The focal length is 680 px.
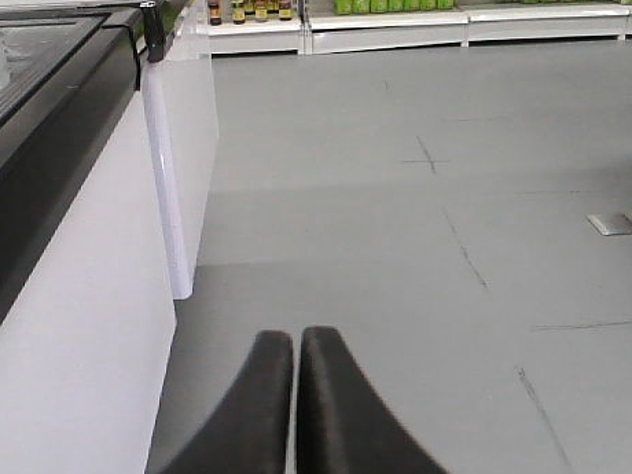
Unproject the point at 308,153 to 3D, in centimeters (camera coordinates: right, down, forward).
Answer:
(-2.9, -32.2, 259.4)

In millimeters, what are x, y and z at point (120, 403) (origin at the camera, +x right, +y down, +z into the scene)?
(-213, 181, 748)

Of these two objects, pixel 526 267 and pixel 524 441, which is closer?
pixel 524 441

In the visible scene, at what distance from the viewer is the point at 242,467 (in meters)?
0.078

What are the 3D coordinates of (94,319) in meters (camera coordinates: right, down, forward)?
(-0.216, 0.080, 0.663)

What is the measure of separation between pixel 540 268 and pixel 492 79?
1723mm

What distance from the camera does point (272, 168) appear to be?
247.3 centimetres

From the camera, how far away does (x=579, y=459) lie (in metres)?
1.300

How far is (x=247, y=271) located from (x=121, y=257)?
43.52 inches

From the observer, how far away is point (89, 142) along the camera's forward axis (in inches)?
25.17

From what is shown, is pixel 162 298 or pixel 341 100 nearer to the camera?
pixel 162 298

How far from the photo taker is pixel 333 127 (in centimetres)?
282.8

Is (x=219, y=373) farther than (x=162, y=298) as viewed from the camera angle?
Yes

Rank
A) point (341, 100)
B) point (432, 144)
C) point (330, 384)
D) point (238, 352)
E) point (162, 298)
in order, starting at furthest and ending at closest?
point (341, 100) > point (432, 144) > point (238, 352) > point (162, 298) > point (330, 384)

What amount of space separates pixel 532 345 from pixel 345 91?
1.938 metres

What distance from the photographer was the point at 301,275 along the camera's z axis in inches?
73.07

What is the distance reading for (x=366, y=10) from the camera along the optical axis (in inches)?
153.59

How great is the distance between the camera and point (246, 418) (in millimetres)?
89

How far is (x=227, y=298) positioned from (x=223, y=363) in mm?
250

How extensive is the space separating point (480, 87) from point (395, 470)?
10.883 ft

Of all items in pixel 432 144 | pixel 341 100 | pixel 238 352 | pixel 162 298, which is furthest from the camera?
pixel 341 100

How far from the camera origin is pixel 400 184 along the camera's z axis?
7.632ft

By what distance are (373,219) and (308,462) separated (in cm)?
201.7
